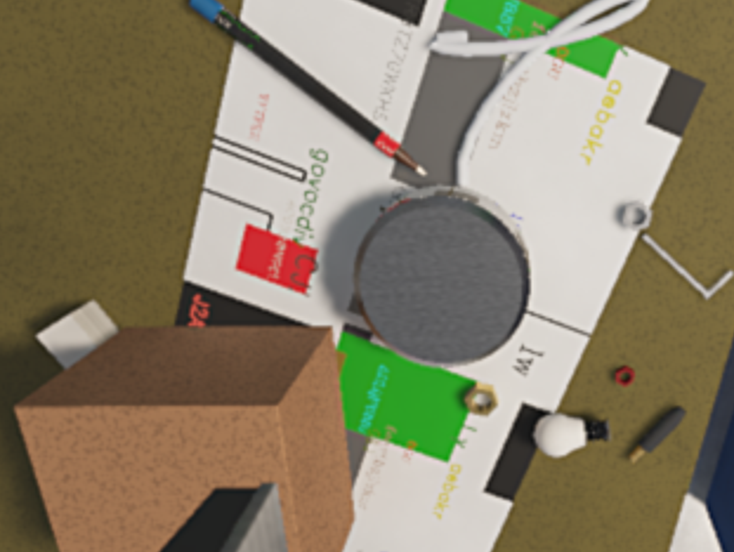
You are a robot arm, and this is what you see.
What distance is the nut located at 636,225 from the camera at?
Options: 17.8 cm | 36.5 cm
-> 36.5 cm
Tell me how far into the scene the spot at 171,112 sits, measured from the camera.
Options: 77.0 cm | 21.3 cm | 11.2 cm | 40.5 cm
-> 40.5 cm
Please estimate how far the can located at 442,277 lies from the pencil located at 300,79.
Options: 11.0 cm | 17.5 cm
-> 11.0 cm
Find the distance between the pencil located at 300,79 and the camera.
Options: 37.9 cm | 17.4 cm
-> 37.9 cm
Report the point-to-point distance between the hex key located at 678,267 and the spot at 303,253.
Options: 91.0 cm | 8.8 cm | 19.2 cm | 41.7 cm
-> 19.2 cm
